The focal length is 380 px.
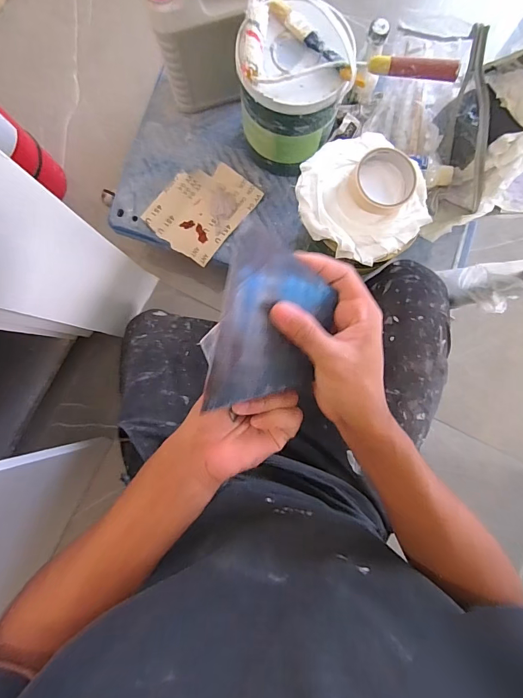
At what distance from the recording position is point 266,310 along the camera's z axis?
29.7 cm

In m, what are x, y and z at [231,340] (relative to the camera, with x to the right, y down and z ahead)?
(-0.022, -0.008, 0.290)

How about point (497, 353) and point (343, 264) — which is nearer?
point (343, 264)

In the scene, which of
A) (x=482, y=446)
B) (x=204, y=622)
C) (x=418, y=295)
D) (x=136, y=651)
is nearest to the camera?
(x=136, y=651)

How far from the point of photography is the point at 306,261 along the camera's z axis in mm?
299

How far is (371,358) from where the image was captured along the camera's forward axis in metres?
0.31

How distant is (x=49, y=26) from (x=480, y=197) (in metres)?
1.10

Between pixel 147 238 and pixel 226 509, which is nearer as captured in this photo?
pixel 226 509

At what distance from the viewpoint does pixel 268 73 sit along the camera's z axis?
1.670 feet

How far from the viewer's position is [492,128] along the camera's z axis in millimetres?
590

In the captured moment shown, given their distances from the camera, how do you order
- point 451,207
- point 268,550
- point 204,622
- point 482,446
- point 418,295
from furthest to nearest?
point 482,446
point 451,207
point 418,295
point 268,550
point 204,622

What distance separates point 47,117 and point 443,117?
87.1cm

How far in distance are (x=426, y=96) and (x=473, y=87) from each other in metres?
0.09

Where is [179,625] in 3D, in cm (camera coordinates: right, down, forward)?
(-5.9, 19.9, 29.5)

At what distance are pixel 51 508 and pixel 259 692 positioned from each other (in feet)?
1.80

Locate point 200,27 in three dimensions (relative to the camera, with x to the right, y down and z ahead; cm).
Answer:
(-8.8, -46.6, 52.4)

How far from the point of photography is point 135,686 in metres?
0.24

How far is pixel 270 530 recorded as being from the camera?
0.40 metres

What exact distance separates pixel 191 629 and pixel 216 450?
12.3 cm

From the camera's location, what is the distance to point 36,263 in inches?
18.51

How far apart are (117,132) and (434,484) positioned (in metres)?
0.96

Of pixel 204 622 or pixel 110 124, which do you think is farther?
pixel 110 124

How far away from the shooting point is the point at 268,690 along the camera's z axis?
237mm
